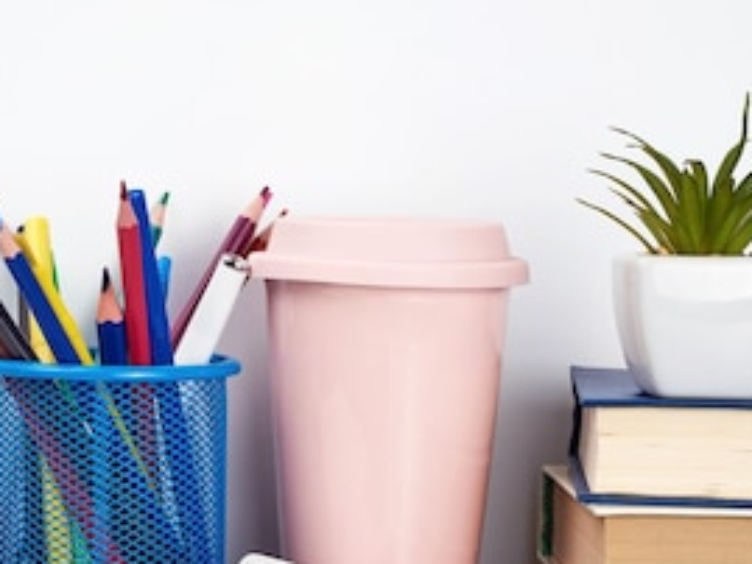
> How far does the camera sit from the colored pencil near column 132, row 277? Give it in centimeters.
105.8
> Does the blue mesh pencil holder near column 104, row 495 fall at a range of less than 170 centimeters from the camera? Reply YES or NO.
YES
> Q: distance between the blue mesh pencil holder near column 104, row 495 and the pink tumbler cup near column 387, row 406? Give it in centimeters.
10.1
